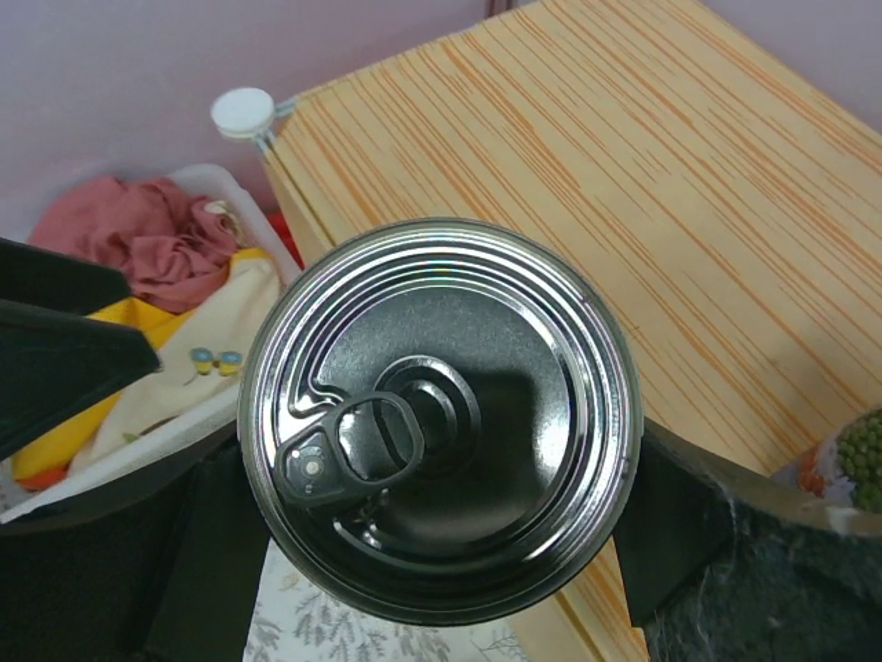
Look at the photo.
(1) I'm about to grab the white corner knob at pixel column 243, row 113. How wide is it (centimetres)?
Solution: 3.7
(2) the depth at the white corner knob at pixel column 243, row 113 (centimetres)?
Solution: 31.0
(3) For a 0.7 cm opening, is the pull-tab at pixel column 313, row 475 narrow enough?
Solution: no
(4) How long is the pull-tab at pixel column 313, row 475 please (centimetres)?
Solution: 3.0
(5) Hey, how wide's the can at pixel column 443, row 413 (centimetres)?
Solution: 8.1
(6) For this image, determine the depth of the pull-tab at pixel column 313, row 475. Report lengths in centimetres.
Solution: 10.5
